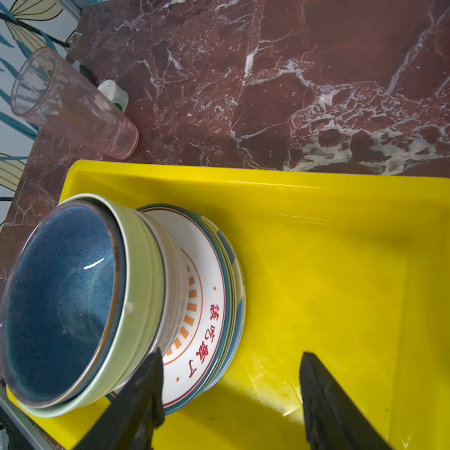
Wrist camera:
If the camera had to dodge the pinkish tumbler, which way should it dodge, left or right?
right
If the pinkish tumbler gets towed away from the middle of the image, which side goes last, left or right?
right
